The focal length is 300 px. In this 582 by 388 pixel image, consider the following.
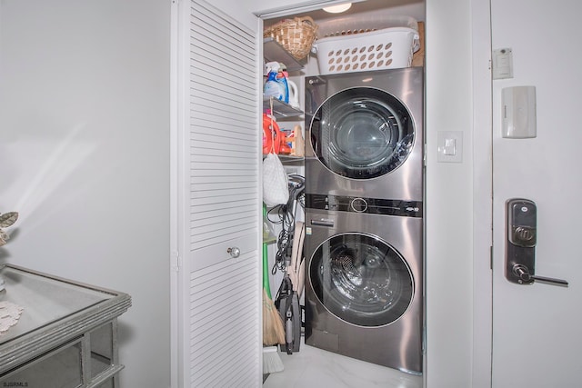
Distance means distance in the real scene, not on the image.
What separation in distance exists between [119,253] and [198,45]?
0.94 m

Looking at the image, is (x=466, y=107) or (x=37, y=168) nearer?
(x=37, y=168)

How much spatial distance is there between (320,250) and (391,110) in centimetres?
104

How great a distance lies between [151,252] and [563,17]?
2.02 meters

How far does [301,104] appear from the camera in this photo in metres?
2.57

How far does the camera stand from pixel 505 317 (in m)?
1.30

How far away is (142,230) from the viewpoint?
1.35m

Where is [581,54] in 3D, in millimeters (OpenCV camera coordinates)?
(1158, -554, 1187)

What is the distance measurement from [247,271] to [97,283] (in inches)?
27.7

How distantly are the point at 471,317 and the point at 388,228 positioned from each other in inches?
25.8

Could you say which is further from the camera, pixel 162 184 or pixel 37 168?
pixel 162 184

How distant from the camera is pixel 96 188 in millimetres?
1162

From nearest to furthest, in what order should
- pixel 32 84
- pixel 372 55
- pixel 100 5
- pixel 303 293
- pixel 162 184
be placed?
pixel 32 84 → pixel 100 5 → pixel 162 184 → pixel 372 55 → pixel 303 293

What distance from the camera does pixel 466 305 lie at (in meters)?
1.36

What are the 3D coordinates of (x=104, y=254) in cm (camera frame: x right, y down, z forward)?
(-75, 24, 119)

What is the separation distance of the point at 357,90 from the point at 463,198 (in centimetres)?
96

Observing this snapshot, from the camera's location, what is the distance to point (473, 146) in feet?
4.32

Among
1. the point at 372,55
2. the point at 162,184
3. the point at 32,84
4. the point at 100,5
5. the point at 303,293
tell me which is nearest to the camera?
the point at 32,84

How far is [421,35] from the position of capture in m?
2.21

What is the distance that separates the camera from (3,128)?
0.90 m

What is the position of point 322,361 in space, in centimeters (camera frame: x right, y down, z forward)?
(22, 117, 209)

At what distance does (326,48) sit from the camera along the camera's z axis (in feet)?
6.66

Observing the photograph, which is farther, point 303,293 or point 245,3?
point 303,293
